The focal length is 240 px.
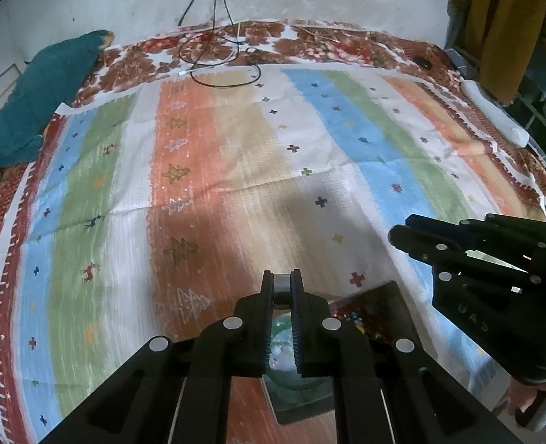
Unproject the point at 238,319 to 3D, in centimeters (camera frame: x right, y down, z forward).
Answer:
(-1.2, 3.5, 8.0)

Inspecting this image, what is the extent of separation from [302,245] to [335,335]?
21.6cm

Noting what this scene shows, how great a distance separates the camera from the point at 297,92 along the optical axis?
1.585 feet

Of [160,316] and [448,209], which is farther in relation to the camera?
[448,209]

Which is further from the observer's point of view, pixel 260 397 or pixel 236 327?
pixel 260 397

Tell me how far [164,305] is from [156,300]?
12mm

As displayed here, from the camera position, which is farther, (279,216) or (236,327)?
(279,216)

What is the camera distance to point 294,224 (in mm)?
300

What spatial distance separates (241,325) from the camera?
0.08 meters

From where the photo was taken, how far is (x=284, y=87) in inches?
19.29

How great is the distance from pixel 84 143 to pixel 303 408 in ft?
1.92

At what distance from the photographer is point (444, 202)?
0.34 metres

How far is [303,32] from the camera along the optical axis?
0.67 m

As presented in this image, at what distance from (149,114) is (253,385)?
50.1cm

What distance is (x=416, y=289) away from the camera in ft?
0.82

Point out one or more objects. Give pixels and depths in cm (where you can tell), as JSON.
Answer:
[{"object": "grey metal ring", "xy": [282, 288]}, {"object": "jewelry box", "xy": [387, 300], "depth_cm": 19.6}, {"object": "teal pillow", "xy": [37, 97]}, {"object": "striped cloth", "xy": [238, 166], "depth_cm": 34.7}]

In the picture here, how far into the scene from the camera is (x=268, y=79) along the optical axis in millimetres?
511

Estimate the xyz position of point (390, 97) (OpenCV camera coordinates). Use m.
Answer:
(0.322, -0.346, 0.537)
